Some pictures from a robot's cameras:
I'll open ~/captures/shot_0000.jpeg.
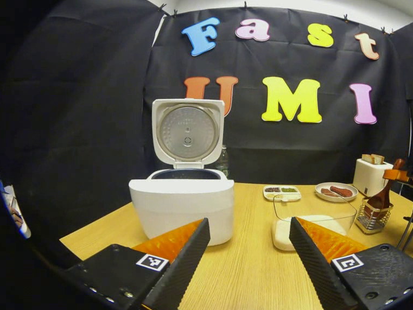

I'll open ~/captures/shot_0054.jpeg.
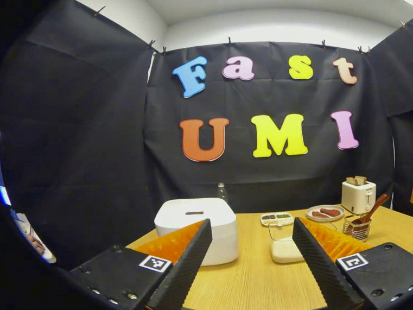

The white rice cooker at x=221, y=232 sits 40.0 cm from the camera.
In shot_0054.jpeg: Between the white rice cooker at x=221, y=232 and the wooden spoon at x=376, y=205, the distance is 49.1 cm.
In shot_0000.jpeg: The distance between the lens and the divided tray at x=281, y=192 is 65.9 cm.
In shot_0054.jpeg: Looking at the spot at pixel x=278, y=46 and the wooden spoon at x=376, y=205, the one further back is the spot at pixel x=278, y=46.
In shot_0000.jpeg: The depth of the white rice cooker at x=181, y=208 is 32.3 cm.
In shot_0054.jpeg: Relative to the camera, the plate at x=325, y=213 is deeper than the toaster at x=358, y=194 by 11.7 cm.
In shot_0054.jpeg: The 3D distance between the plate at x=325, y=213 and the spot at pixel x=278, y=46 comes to 133.1 cm.
